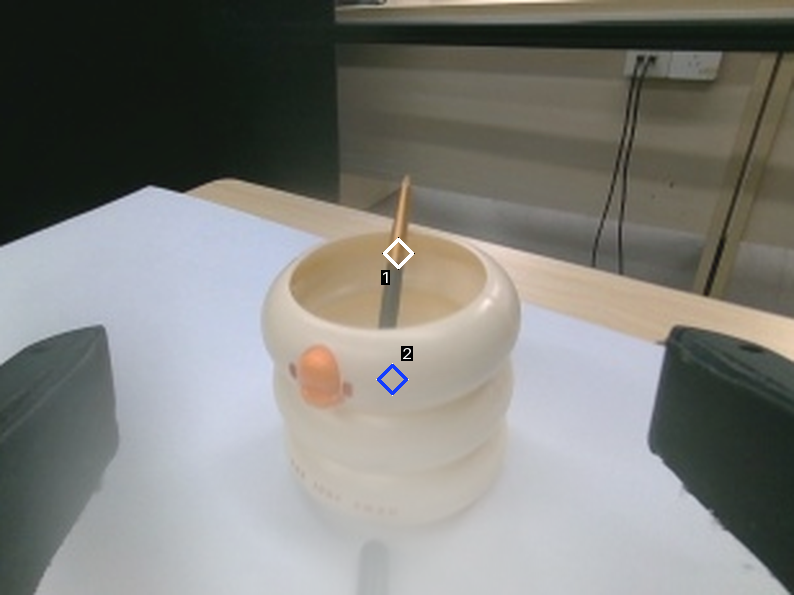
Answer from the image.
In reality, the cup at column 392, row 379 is 9.5 centimetres wide.
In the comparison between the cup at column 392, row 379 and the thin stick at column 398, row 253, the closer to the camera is the cup.
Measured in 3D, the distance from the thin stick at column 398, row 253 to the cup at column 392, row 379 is 6.9 centimetres.
